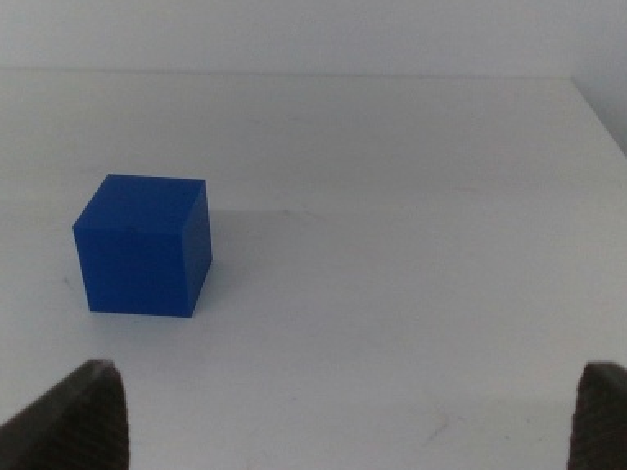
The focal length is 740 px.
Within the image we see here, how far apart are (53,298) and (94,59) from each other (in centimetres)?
32.2

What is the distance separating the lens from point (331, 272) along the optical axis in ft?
1.301

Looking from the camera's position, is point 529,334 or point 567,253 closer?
point 529,334

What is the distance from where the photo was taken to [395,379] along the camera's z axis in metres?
0.331

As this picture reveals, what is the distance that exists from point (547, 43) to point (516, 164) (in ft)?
0.560

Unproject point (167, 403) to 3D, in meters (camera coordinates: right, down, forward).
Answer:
(-0.062, 0.072, 0.316)

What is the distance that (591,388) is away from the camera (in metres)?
0.113

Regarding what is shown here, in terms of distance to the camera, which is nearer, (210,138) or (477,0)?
(210,138)

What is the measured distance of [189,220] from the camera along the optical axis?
0.344 m

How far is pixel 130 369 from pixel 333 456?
0.333ft

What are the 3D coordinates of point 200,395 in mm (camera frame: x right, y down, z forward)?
(-49, 69, 321)

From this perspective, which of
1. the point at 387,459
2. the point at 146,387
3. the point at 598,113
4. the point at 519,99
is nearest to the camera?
the point at 387,459

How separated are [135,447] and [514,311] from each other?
0.633ft

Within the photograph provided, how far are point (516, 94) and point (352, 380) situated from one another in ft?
1.198

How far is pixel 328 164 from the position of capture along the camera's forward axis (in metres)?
0.500

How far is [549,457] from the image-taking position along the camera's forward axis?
296 mm

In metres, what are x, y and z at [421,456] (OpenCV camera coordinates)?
(0.043, 0.087, 0.296)

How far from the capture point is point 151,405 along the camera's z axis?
0.316 metres

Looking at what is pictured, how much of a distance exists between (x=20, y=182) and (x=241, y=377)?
0.755 ft

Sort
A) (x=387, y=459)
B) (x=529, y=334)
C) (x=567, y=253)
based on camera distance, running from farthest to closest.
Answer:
(x=567, y=253)
(x=529, y=334)
(x=387, y=459)

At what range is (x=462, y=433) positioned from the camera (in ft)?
1.003

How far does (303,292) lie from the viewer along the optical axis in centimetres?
38.3

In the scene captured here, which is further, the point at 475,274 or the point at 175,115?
the point at 175,115
